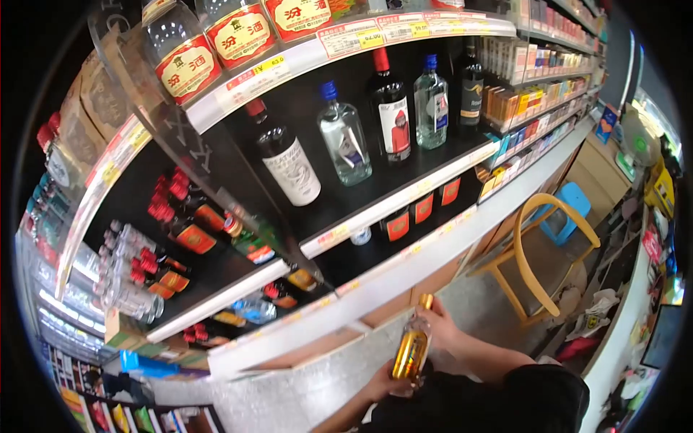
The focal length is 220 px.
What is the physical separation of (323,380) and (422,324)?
45.61 inches

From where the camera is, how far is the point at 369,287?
2.231 ft

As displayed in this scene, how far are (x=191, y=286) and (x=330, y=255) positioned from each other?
456 mm

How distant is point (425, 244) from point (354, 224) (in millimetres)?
350

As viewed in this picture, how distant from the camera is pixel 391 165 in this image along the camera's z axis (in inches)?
19.26

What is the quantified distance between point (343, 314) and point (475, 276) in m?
1.03

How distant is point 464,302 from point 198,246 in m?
1.42

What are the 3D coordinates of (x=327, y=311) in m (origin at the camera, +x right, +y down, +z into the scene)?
(-0.085, 0.272, 0.664)

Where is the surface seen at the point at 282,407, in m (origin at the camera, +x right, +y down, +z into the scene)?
(-0.516, 1.291, 1.114)

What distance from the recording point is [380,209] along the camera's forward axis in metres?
0.44

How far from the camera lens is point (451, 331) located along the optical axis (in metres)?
0.39

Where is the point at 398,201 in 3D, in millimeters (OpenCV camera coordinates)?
(90, -52, 446)

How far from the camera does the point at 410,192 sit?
450mm

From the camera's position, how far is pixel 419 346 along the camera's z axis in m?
0.42

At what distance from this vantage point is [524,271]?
67.6 cm

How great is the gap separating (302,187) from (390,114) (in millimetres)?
214

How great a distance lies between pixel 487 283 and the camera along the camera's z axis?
120.7 centimetres

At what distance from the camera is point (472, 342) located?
1.206 feet
